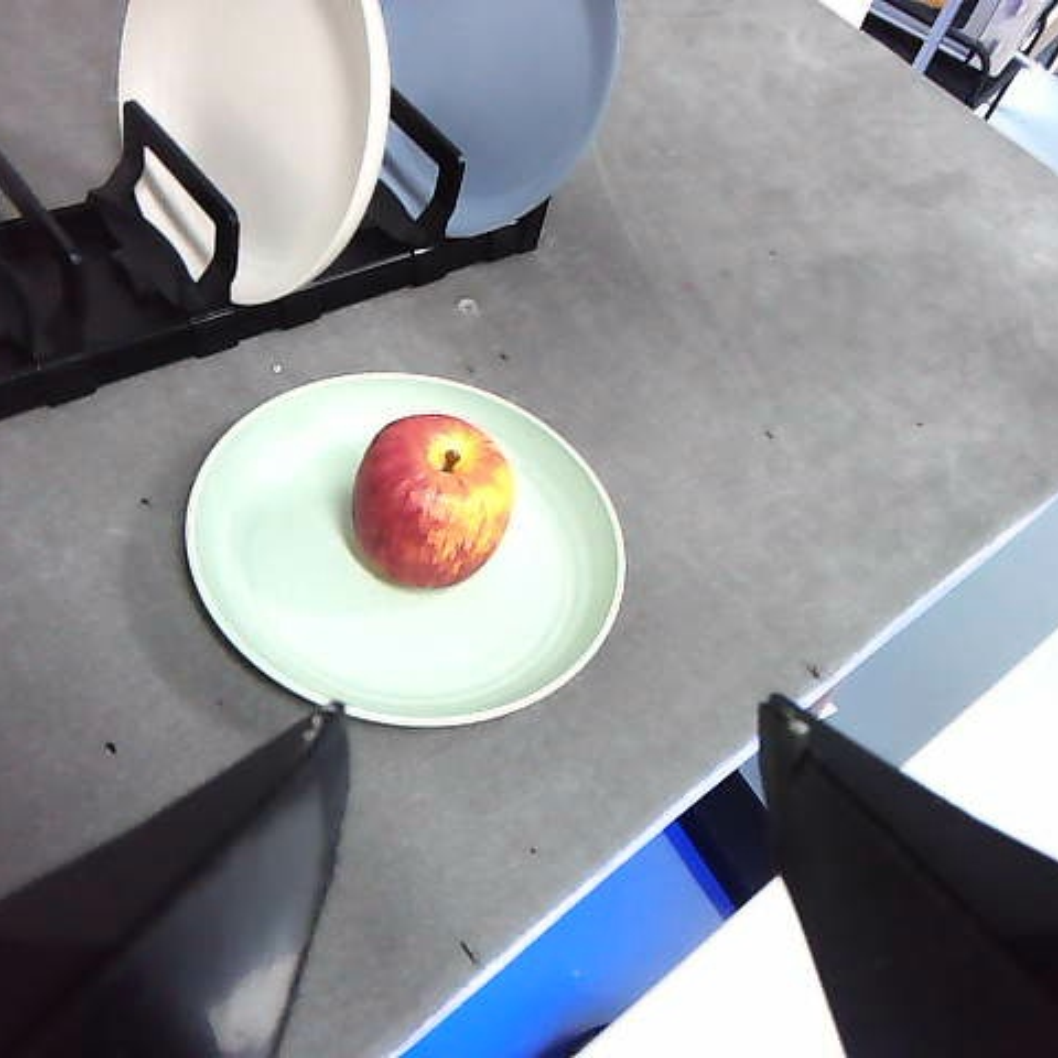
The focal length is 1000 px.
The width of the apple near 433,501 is 73 mm.
